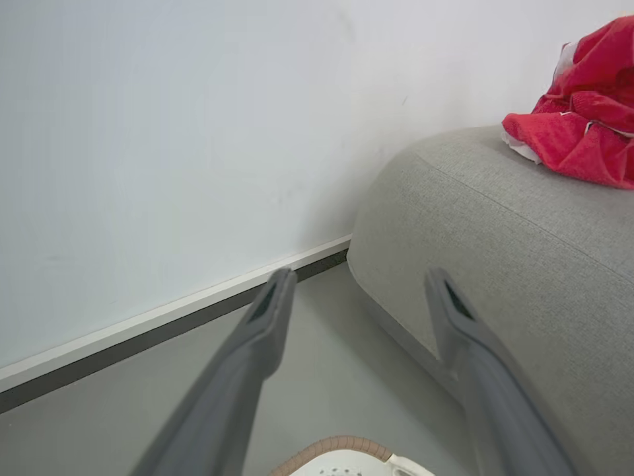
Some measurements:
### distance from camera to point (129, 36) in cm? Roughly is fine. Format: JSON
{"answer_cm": 29}

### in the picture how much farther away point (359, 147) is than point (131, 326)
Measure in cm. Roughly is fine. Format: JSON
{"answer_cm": 10}

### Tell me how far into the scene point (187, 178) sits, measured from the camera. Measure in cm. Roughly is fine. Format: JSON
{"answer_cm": 40}

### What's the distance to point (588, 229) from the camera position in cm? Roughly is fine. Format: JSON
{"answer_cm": 30}

